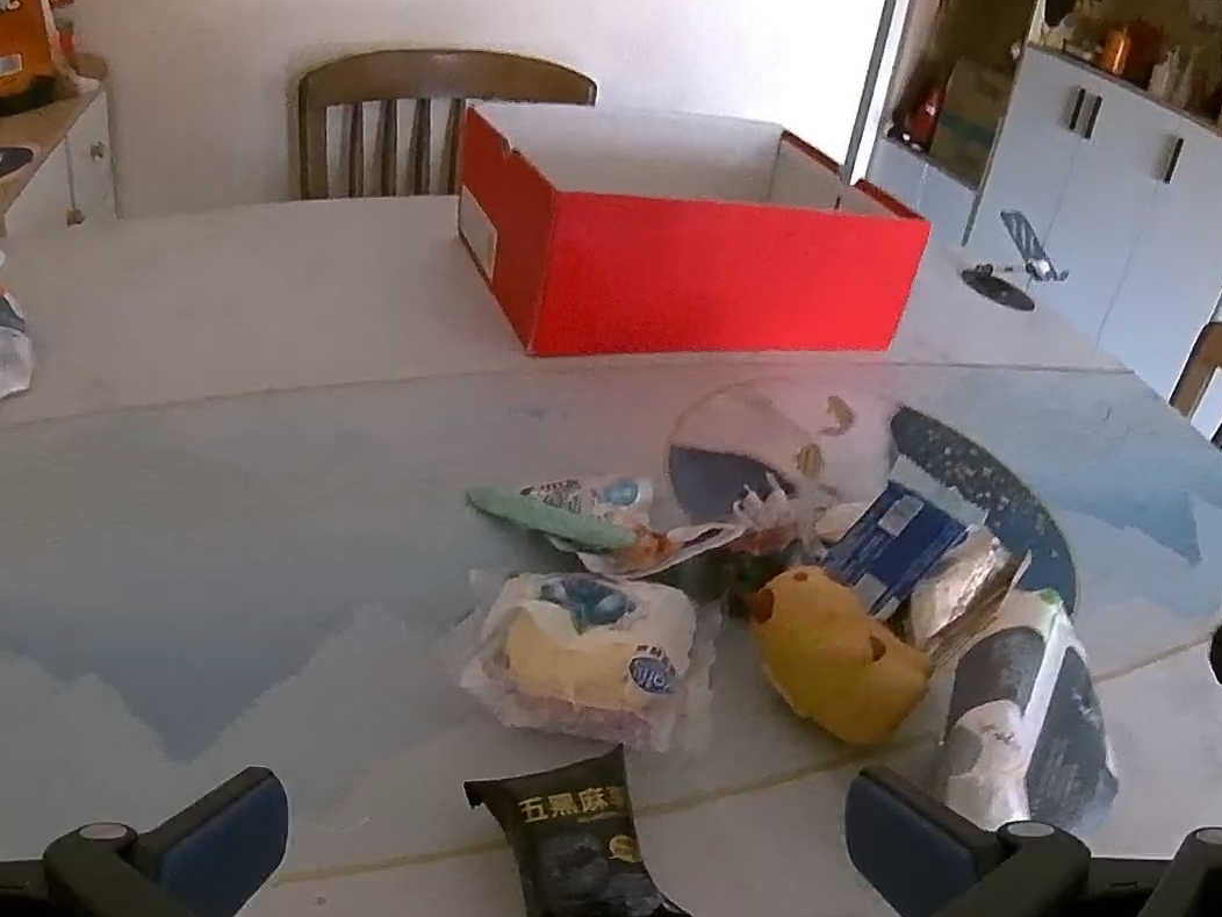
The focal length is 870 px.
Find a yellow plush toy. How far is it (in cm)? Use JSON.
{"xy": [833, 654], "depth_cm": 30.7}
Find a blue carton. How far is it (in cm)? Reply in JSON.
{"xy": [897, 544], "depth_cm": 35.6}
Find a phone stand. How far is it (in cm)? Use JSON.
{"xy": [1025, 259], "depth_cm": 71.7}
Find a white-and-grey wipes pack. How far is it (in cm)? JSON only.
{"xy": [1013, 713], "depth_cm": 25.4}
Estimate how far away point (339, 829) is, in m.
0.276
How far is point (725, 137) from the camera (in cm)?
65.8
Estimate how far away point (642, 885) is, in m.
0.246
